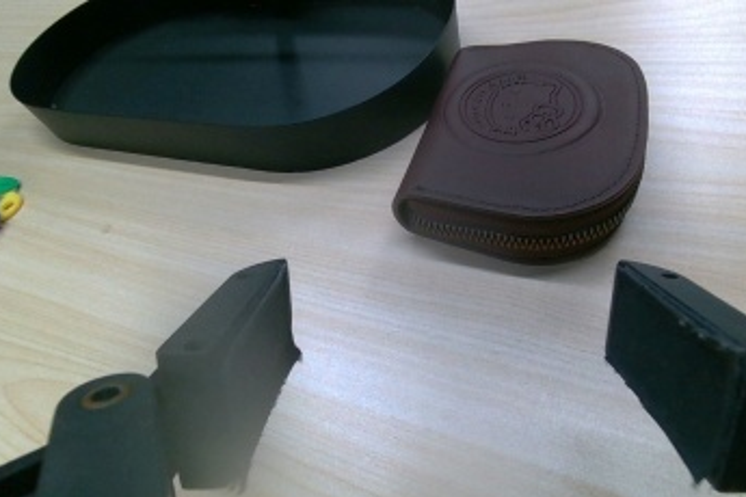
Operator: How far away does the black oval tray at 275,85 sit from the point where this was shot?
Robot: It's about 27.6 cm away.
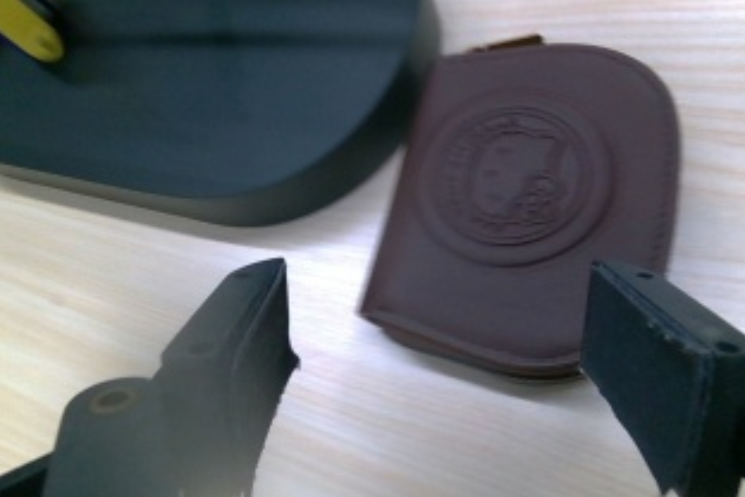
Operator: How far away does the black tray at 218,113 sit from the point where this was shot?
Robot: It's about 23.9 cm away.
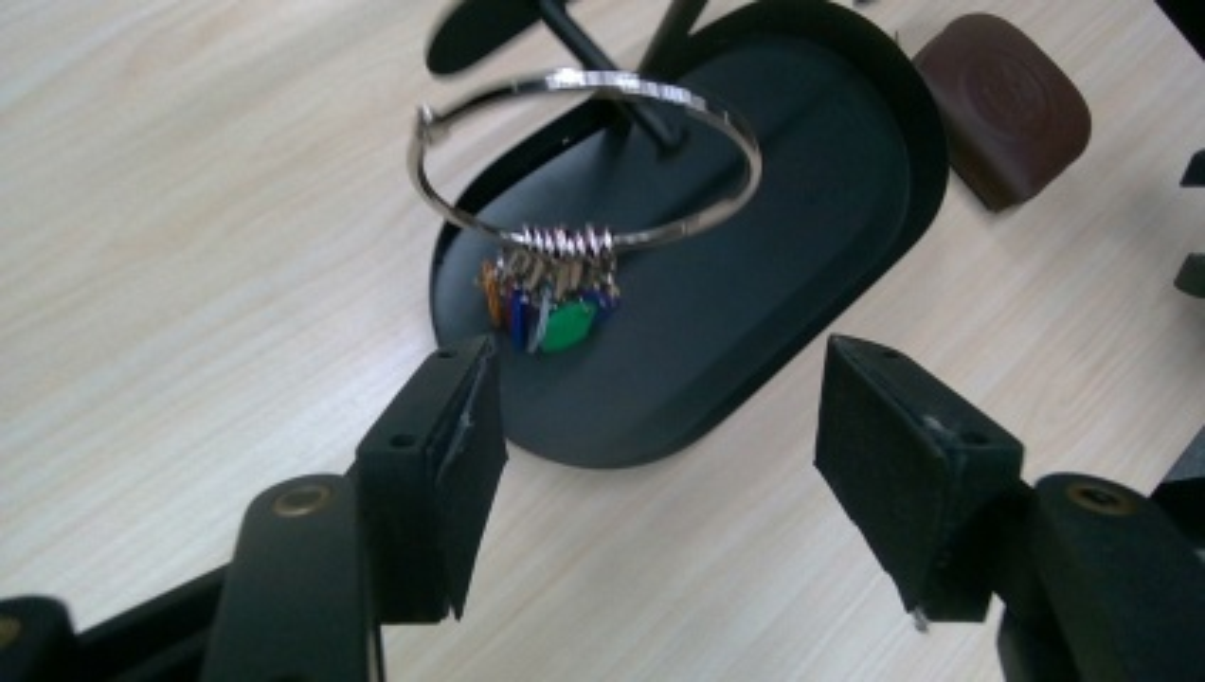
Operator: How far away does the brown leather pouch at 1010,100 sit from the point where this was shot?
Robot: It's about 34.5 cm away.
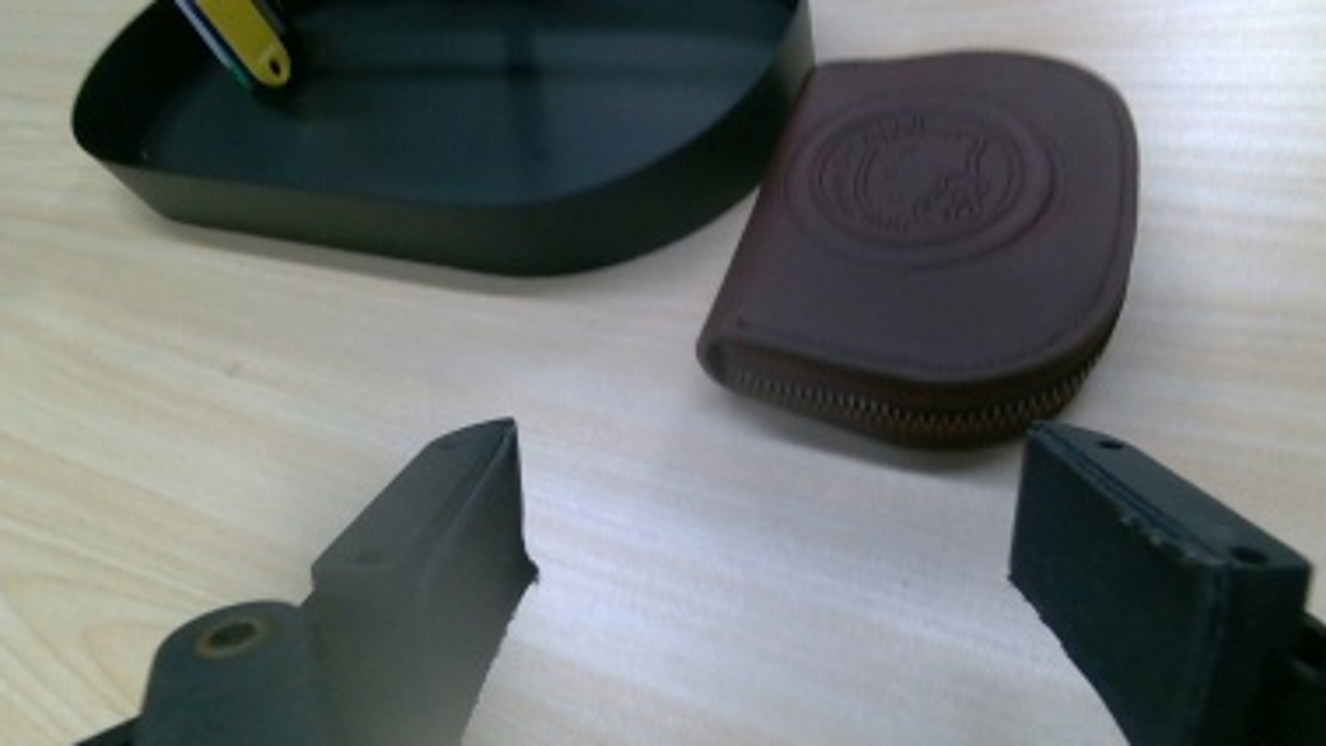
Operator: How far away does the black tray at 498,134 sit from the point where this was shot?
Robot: It's about 26.5 cm away.
